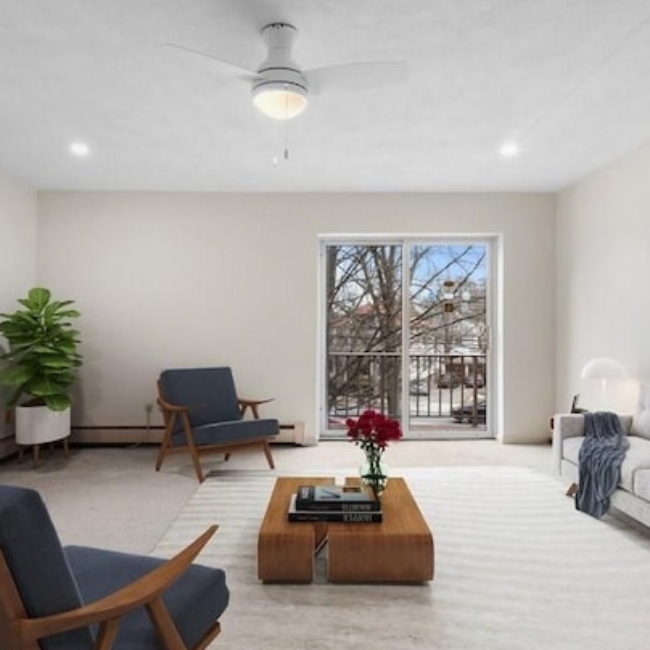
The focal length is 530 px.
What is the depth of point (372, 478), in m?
2.863
